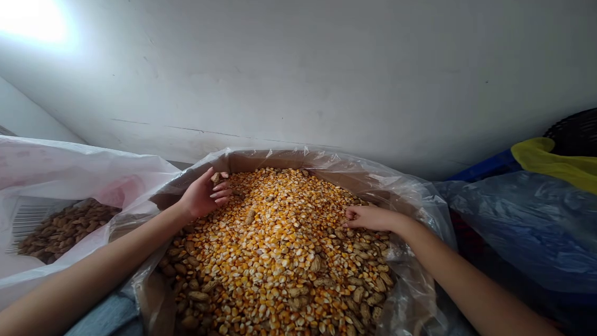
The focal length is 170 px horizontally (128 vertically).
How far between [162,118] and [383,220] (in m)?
0.560

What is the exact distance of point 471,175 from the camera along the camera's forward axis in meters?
0.430

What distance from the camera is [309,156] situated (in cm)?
43.0

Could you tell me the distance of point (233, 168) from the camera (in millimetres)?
400

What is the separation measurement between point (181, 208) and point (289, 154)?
268 millimetres

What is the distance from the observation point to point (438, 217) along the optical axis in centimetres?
31.1

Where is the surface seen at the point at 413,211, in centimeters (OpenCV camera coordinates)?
(19.3, 9.9, 31.8)

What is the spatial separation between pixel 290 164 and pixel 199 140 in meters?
0.274

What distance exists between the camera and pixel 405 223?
27.0 centimetres

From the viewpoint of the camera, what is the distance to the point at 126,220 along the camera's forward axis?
0.218 meters

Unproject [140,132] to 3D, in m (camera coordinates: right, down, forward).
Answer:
(-0.459, -0.139, 0.419)

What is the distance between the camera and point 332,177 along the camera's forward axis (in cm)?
45.1

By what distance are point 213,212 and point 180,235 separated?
0.081 m

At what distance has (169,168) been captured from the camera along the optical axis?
13.87 inches

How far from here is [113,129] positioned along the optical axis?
1.354 ft

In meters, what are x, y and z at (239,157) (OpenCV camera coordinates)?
(-0.138, -0.031, 0.365)

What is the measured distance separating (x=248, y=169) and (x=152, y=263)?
0.298m

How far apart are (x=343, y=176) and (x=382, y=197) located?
102 millimetres
